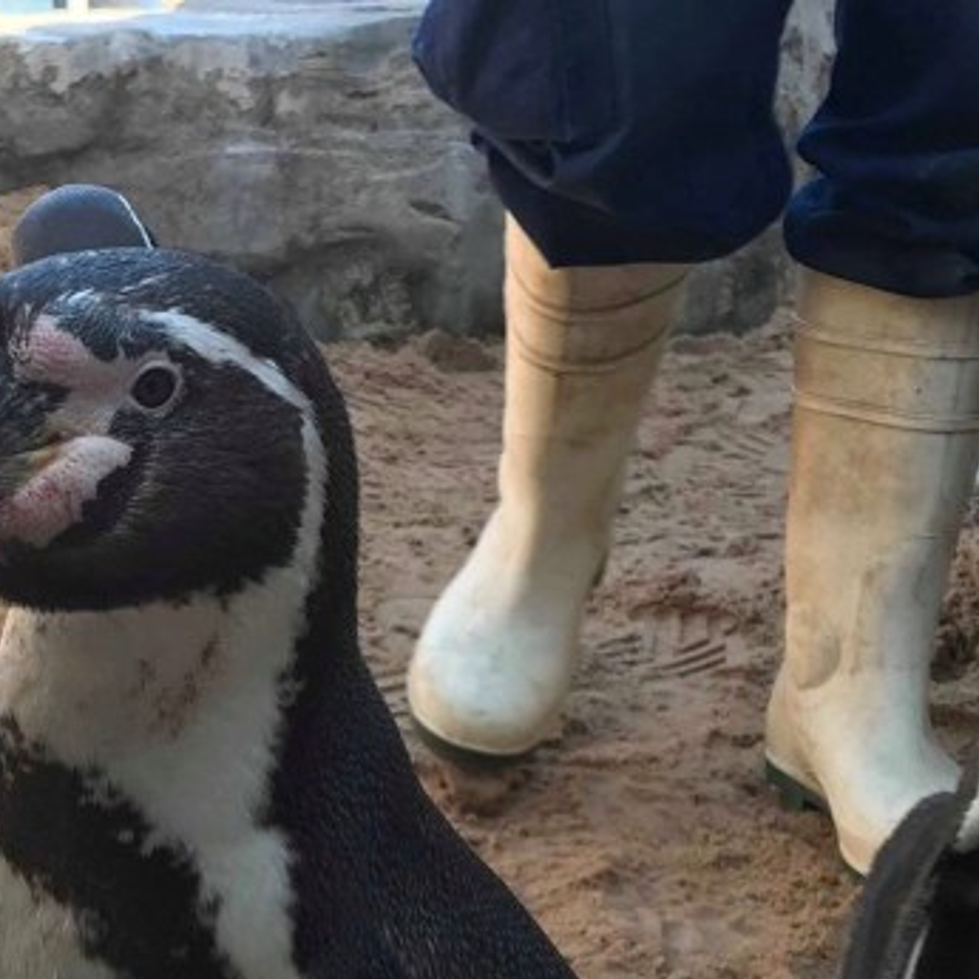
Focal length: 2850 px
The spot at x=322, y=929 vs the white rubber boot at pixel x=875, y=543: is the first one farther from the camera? No
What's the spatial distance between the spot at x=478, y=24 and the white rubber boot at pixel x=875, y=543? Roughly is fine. 0.3 m
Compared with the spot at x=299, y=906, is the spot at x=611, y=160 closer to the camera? No
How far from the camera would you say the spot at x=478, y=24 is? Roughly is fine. 1.4 m
